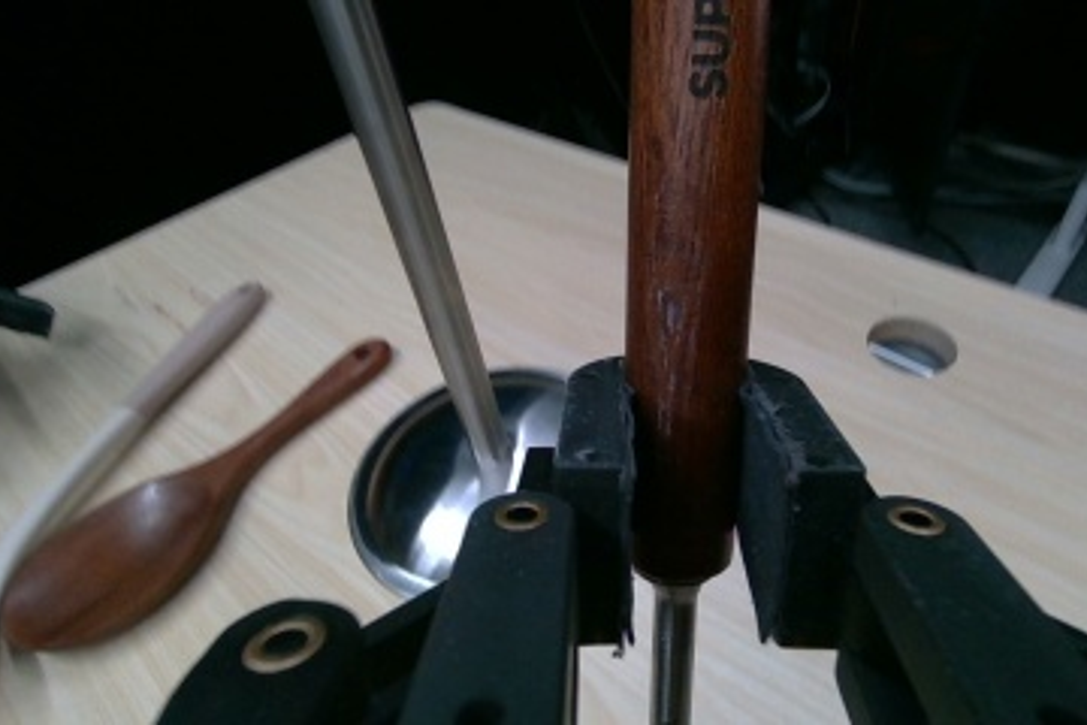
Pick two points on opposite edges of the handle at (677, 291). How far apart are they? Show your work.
True size ≈ 1.6 cm
Opposite edges: (625, 290), (748, 293)
Size in pixels = sqrt((748 - 625)^2 + (293 - 290)^2) = 123 px
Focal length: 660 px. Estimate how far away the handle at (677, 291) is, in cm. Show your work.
Depth = focal length * true size / size in pixels = 660 * 1.6 / 123 = 8.6 cm
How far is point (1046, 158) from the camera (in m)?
1.808
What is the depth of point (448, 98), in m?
1.449
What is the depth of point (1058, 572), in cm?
27.5
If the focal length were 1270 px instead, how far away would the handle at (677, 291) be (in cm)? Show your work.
Depth = focal length * true size / size in pixels = 1270 * 1.6 / 123 = 16.5 cm
